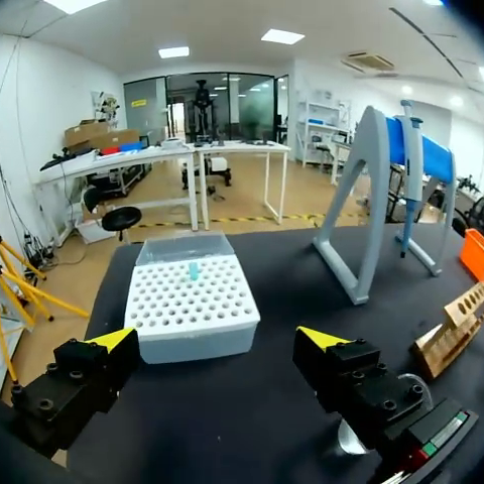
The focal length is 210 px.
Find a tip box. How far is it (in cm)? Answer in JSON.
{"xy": [189, 303], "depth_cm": 21.1}
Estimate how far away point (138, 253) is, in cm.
39.1
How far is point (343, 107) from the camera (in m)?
3.331
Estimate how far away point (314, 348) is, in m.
0.075
